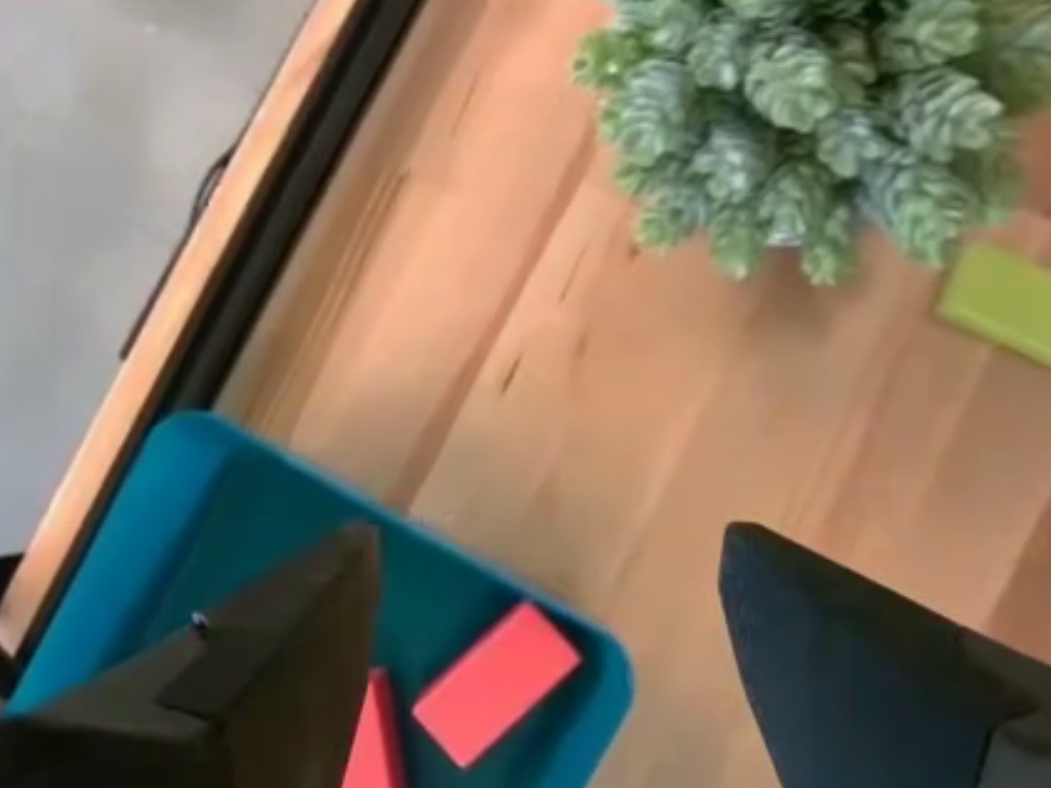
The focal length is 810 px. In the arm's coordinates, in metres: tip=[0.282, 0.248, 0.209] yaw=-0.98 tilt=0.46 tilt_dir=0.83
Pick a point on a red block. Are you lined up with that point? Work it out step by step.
Red block: pixel (523, 659)
Spot straight below the gripper: (583, 522)
Error right in the picture ~ -0.023 m
Error up in the picture ~ -0.050 m
Picture right, in the arm's axes = (cos(yaw), sin(yaw)) = (cos(-0.98), sin(-0.98)) = (0.557, -0.830)
Picture up, in the arm's axes = (-sin(yaw), cos(yaw)) = (0.830, 0.557)
Move = error right * picture right + error up * picture up = -0.023 * (0.557, -0.830) + (-0.050) * (0.830, 0.557) = (-0.054, -0.009) m
New position = tip + move = (0.282, 0.248) + (-0.054, -0.009) = (0.228, 0.239) m
Length of the move = sqrt((-0.054)**2 + (-0.009)**2) = 0.055 m
Lined up (within 0.02 m)? 0.055 >= 0.02, so no
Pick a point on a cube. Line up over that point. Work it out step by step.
Cube: pixel (1014, 302)
Spot straight below the gripper: (583, 522)
Error right in the picture ~ 0.166 m
Error up in the picture ~ 0.085 m
Picture right, in the arm's axes = (cos(yaw), sin(yaw)) = (cos(-0.98), sin(-0.98)) = (0.557, -0.830)
Picture up, in the arm's axes = (-sin(yaw), cos(yaw)) = (0.830, 0.557)
Move = error right * picture right + error up * picture up = 0.166 * (0.557, -0.830) + 0.085 * (0.830, 0.557) = (0.163, -0.090) m
New position = tip + move = (0.282, 0.248) + (0.163, -0.090) = (0.445, 0.158) m
Length of the move = sqrt(0.163**2 + (-0.090)**2) = 0.186 m
Lined up to begin with (within 0.02 m)? 0.186 >= 0.02, so no
